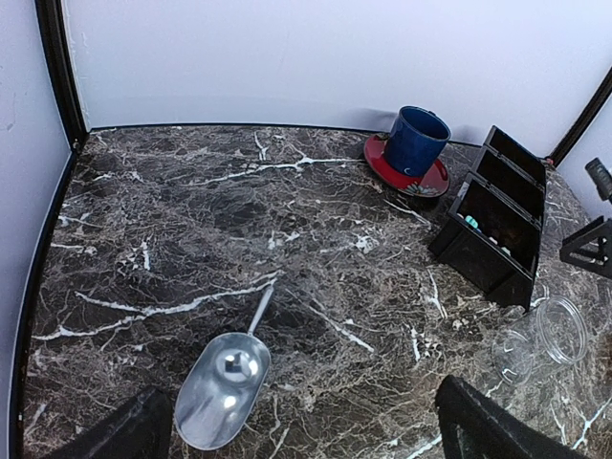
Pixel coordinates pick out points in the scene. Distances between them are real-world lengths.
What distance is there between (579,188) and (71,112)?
4.005 ft

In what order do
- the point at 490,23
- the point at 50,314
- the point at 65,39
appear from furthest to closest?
1. the point at 490,23
2. the point at 65,39
3. the point at 50,314

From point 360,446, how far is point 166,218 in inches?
13.12

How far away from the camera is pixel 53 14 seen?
295 mm

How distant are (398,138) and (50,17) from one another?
54.9cm

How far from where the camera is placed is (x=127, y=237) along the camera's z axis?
0.35m

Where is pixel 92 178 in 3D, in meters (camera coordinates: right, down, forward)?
(-0.288, -0.074, 0.395)

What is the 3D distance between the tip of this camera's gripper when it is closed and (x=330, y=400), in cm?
22.6

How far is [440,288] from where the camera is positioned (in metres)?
0.39

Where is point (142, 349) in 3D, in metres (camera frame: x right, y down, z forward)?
(-0.152, 0.115, 0.282)

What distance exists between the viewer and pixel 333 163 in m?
0.50

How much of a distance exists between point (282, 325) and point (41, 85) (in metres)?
0.47

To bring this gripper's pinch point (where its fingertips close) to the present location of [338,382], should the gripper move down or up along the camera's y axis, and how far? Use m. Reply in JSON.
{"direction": "down", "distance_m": 0.096}

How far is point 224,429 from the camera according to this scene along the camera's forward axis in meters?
0.20

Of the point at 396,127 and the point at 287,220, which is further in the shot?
the point at 396,127

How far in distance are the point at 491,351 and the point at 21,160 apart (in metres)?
0.65

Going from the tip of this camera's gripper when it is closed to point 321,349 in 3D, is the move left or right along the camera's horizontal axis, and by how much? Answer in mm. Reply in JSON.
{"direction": "right", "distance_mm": 22}

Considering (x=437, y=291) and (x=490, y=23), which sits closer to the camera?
(x=437, y=291)

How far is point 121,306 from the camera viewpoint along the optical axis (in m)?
0.30

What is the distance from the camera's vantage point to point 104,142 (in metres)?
0.44

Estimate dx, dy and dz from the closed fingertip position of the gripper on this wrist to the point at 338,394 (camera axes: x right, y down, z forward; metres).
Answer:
(0.037, 0.105, 0.200)

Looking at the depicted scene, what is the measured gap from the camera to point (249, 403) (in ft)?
0.73

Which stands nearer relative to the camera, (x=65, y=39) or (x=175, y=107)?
(x=65, y=39)

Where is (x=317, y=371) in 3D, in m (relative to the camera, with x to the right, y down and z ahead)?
(0.020, 0.139, 0.304)

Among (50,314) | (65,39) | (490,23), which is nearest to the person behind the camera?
(50,314)

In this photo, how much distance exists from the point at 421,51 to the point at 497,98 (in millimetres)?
243

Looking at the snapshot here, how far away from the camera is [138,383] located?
0.26 metres
